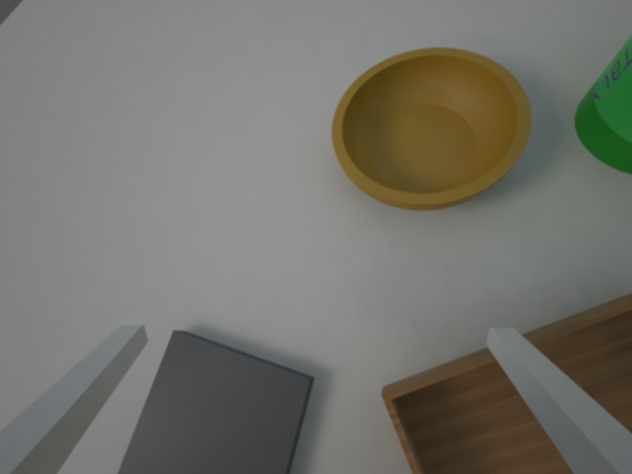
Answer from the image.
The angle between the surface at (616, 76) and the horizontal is 90°.
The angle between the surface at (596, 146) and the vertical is 0°.
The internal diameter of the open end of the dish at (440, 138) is 71 millimetres.
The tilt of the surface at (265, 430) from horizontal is 0°.
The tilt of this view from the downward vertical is 24°.
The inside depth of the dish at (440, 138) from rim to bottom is 19 millimetres.
